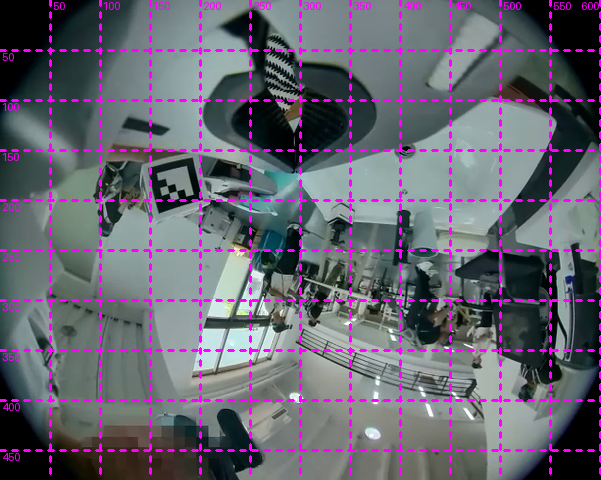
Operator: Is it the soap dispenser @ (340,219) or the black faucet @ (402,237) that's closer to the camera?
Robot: black faucet
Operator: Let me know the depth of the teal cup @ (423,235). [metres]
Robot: 0.31
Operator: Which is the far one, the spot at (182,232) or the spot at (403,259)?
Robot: spot at (182,232)
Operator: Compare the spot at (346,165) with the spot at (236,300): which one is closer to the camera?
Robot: spot at (346,165)
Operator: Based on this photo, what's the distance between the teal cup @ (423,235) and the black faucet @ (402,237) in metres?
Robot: 0.08
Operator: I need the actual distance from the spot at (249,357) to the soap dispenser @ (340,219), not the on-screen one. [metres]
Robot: 5.80
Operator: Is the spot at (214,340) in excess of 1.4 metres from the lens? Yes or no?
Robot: Yes.
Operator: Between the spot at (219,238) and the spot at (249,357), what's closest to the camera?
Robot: spot at (219,238)
